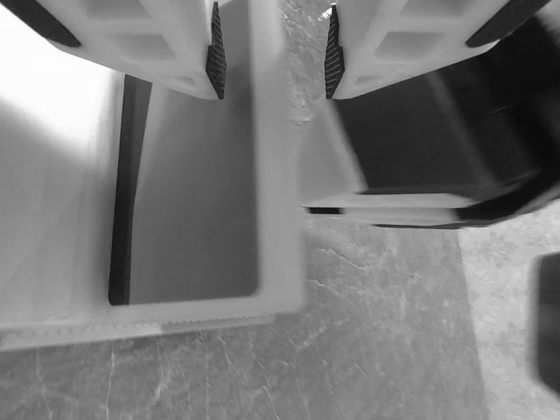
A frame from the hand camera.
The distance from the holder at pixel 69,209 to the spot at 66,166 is 0.013 meters.
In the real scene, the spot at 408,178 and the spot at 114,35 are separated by 0.081 meters, point to point.
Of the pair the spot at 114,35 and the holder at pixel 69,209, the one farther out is the holder at pixel 69,209.
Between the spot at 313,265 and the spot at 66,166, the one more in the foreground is the spot at 66,166.
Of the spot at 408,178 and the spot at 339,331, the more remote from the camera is the spot at 339,331.
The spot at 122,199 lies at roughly 0.110 meters from the camera.
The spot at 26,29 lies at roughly 0.098 meters from the camera.
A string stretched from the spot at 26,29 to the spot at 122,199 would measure 0.055 meters.
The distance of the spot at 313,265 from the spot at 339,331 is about 0.043 meters.
